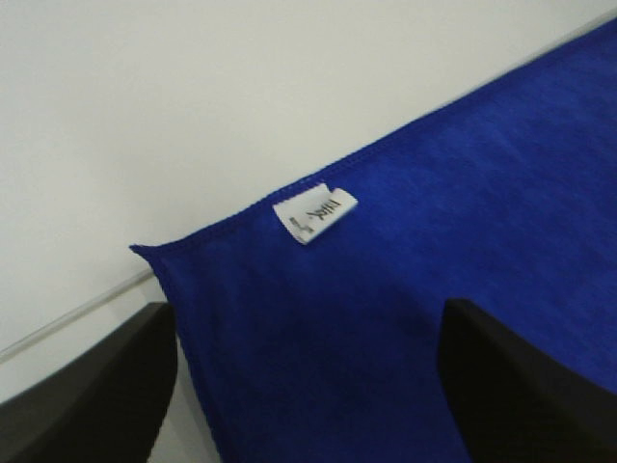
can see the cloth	yep
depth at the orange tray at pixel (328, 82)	not visible
